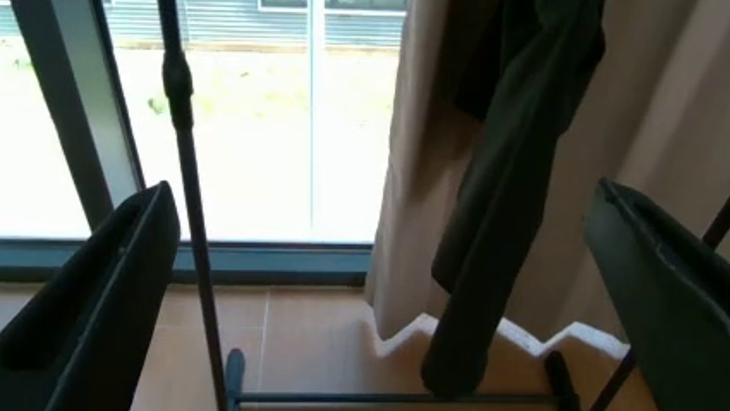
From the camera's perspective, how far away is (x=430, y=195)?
42.22 inches

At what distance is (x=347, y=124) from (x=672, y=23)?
2.155 ft

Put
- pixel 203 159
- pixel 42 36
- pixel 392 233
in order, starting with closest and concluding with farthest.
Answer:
pixel 42 36 → pixel 392 233 → pixel 203 159

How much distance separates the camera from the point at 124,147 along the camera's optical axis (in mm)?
1214

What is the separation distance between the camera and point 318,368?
1299 millimetres

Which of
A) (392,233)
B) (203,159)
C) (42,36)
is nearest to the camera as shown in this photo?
(42,36)

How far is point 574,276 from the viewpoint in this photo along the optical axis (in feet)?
4.012

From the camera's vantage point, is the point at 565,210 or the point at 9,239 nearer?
the point at 565,210

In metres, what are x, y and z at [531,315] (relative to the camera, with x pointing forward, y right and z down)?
(1.356, 0.398, 0.267)

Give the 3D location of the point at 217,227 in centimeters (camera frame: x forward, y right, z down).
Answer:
(146.6, -39.3, 6.1)

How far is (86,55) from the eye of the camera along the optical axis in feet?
3.301

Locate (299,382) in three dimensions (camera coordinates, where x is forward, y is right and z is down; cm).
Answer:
(127.2, -15.3, 40.9)

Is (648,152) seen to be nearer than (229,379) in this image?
Yes

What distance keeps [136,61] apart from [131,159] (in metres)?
0.233

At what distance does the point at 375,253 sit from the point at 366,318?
10.36 inches

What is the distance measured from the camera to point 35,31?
0.904m

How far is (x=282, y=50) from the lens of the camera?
1.143 metres

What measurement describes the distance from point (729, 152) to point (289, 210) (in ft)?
3.130

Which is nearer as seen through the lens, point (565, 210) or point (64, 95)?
point (64, 95)

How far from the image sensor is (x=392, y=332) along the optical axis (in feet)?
4.295

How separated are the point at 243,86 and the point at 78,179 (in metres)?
0.386

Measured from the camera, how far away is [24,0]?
870 mm

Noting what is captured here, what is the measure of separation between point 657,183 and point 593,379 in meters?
0.513
